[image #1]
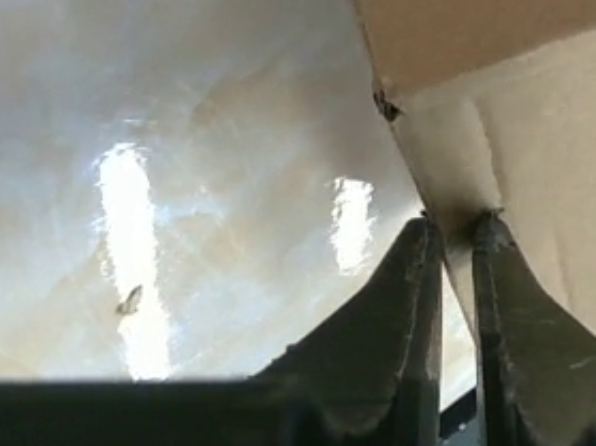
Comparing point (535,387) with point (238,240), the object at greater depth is point (238,240).
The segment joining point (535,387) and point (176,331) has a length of 13.1 centimetres.
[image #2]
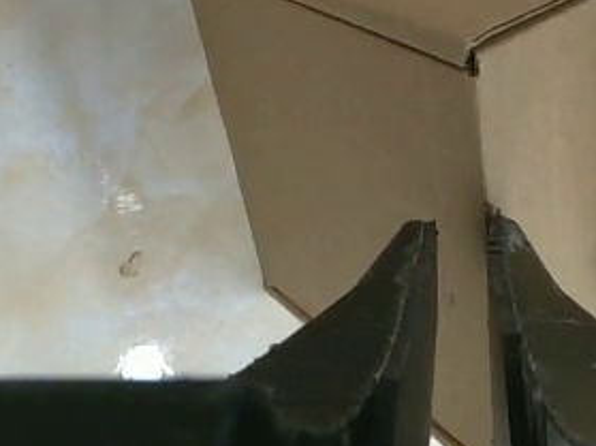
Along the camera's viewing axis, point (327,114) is 17.2 centimetres out.
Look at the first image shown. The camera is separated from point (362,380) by 8.1 centimetres.
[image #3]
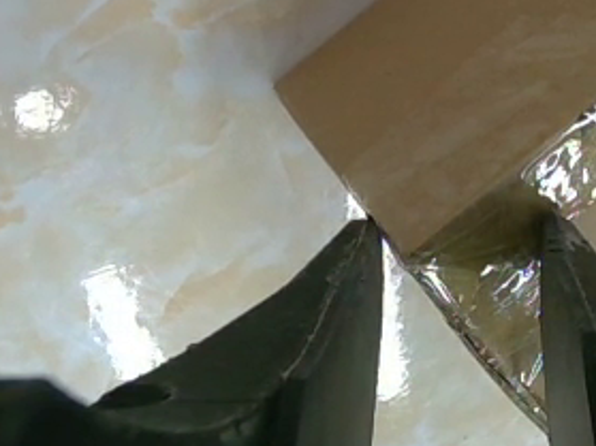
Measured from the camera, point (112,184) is 17.6 centimetres away.
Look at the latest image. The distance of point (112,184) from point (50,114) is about 2.0 centimetres.
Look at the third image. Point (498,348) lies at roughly 15.3 centimetres from the camera.
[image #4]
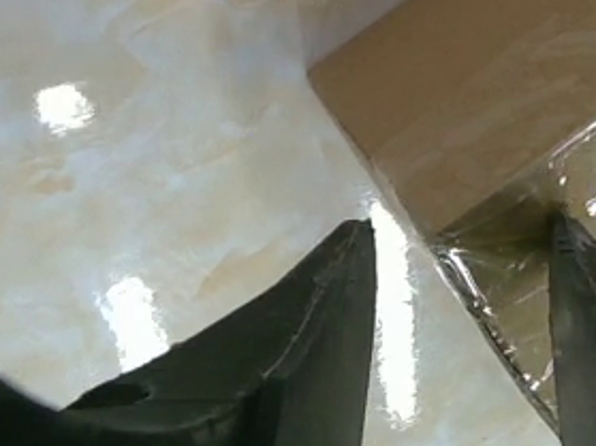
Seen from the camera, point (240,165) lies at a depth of 18.7 centimetres.
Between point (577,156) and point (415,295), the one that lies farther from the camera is point (415,295).
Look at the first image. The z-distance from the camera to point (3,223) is 15.2 centimetres.
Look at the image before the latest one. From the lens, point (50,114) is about 16.3 centimetres away.
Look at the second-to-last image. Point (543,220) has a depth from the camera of 13.8 centimetres.
